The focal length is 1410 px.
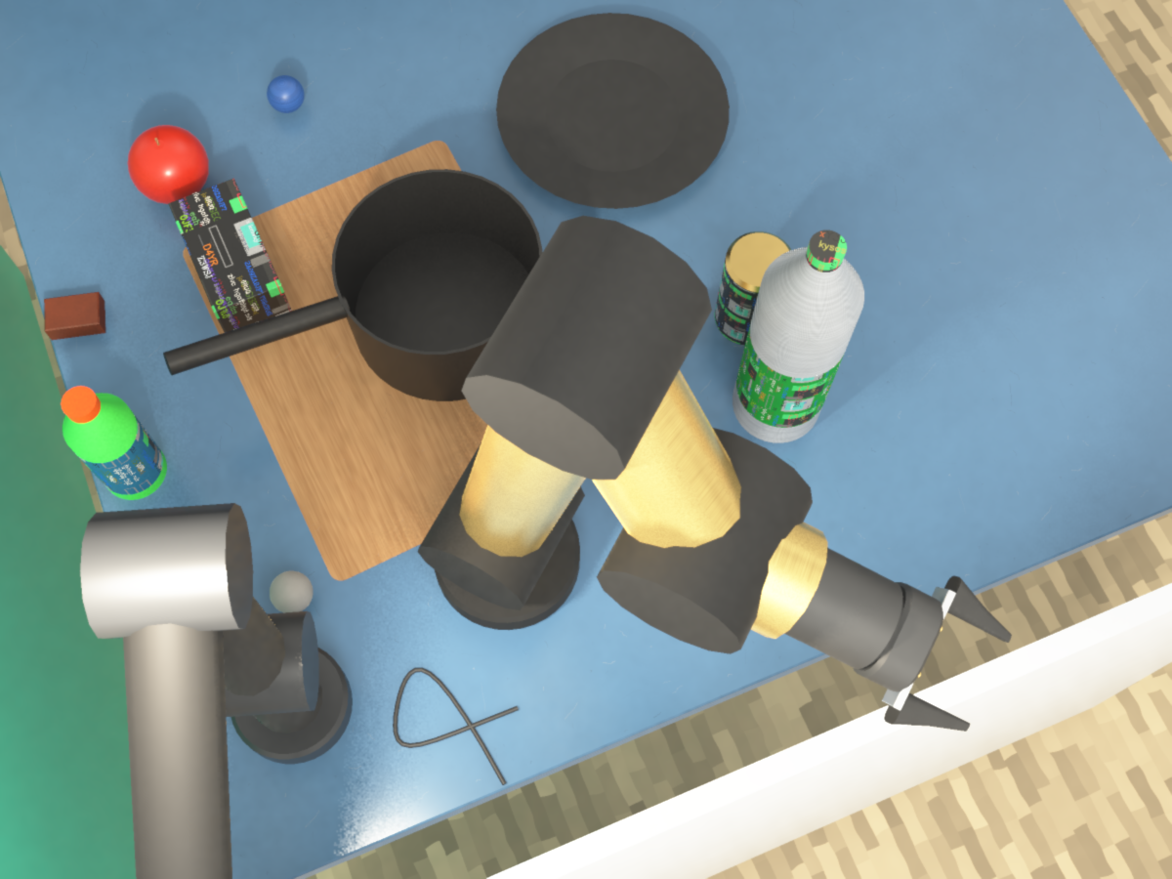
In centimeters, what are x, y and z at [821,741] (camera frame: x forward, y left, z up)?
(111.3, -18.7, -23.9)

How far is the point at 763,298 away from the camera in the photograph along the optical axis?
1.185m

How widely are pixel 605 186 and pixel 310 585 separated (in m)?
0.521

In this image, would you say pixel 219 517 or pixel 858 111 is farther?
pixel 858 111

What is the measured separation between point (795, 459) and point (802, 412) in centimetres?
7.5

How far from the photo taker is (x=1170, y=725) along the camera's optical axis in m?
2.222

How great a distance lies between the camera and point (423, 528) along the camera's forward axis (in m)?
1.353

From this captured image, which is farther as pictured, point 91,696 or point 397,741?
point 91,696

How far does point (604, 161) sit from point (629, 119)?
6.0 cm

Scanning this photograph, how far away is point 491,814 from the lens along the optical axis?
216.5 centimetres

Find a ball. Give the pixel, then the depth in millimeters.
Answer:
(285, 94), 1496 millimeters

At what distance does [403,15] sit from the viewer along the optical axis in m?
1.579

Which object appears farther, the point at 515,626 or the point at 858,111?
the point at 858,111

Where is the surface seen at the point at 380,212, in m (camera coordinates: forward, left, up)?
(1.392, 0.203, 0.225)

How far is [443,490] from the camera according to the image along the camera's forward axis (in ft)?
4.486

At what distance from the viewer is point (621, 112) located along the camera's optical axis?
1.528 m

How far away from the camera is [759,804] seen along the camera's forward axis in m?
1.232

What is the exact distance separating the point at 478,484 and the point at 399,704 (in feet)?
1.039
